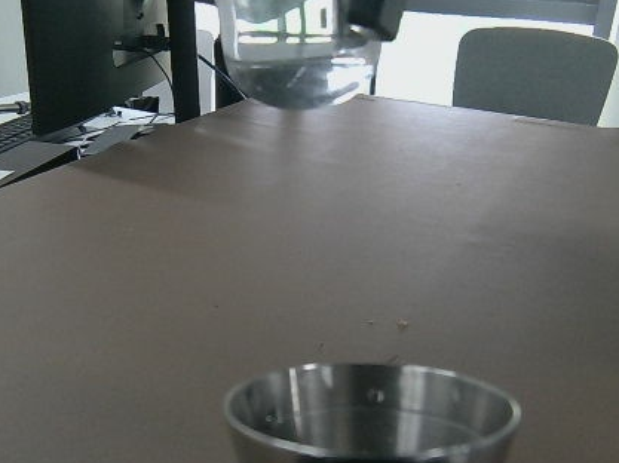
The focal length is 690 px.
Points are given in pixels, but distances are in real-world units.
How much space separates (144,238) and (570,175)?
517 mm

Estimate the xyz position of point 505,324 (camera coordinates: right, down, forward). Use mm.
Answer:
(151, 72, 532)

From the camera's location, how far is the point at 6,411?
0.448m

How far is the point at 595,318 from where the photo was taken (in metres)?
0.535

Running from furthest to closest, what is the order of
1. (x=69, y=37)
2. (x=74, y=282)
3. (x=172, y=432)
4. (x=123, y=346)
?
(x=69, y=37)
(x=74, y=282)
(x=123, y=346)
(x=172, y=432)

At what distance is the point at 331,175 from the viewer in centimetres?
88.8

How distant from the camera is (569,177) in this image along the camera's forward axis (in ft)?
2.795

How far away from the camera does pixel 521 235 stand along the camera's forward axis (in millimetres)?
691

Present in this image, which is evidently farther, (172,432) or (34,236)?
(34,236)

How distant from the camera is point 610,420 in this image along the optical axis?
0.419m

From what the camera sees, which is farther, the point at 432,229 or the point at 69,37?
the point at 69,37

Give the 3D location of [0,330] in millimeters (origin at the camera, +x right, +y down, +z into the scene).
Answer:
(-249, 79, 549)

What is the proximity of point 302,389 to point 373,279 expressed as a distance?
492 mm

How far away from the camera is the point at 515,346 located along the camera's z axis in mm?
502

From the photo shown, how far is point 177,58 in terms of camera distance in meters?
1.158

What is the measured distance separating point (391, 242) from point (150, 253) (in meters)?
0.238

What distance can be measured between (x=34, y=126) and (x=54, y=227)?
169 millimetres

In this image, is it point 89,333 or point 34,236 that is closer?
point 89,333

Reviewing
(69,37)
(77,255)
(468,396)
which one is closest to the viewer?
(468,396)

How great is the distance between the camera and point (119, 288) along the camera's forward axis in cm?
61.1

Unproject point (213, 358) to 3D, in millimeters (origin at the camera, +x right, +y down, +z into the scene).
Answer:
(-71, 93, 501)

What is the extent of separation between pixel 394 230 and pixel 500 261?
121 millimetres

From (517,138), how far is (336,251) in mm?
474
